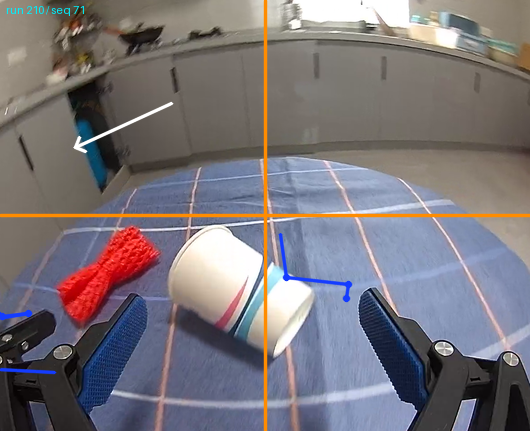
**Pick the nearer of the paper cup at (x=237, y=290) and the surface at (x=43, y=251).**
It looks like the paper cup at (x=237, y=290) is nearer.

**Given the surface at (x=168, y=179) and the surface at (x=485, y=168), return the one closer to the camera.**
I'd say the surface at (x=168, y=179).

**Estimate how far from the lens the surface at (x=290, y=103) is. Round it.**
Its depth is about 153 cm.

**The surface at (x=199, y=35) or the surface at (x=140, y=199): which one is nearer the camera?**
The nearer one is the surface at (x=140, y=199).

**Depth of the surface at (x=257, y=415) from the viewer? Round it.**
Approximately 14 cm.

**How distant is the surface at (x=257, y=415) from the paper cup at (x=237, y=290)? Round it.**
The distance is about 8 cm.

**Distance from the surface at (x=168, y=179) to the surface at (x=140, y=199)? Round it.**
Looks like 5 cm.

